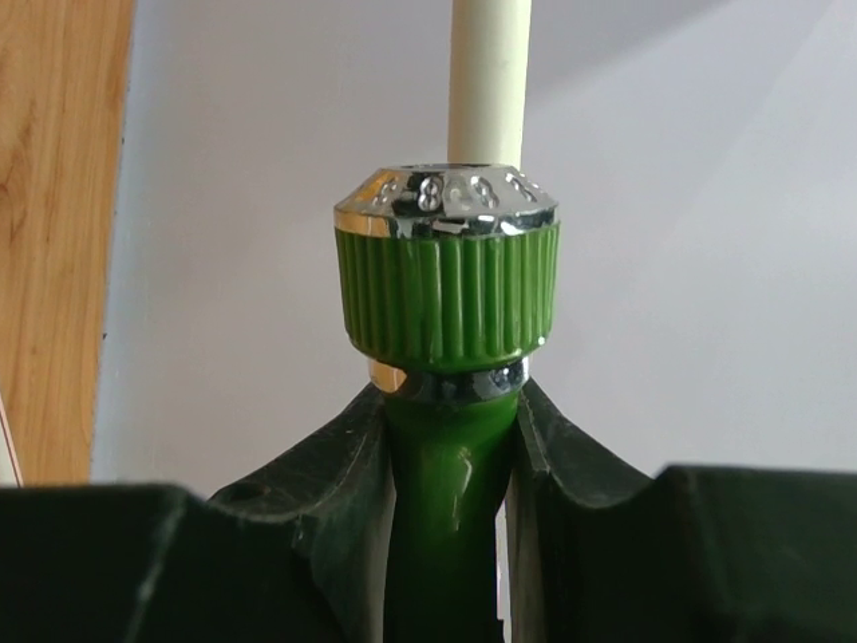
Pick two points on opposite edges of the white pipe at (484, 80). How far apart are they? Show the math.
Real span ≈ 2.4 cm
Opposite edges: (450, 79), (525, 83)
Span in pixels = √((525 − 450)² + (83 − 79)²) = 75 px
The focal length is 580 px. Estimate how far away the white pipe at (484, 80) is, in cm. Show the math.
Depth = focal length × real span ÷ span in pixels = 580 × 2.4 ÷ 75 = 18.6 cm
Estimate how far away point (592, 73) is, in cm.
68.7
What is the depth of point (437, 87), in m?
0.678
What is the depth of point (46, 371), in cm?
52.8
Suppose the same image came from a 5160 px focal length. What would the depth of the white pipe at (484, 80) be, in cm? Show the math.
Depth = focal length × real span ÷ span in pixels = 5160 × 2.4 ÷ 75 = 165.1 cm
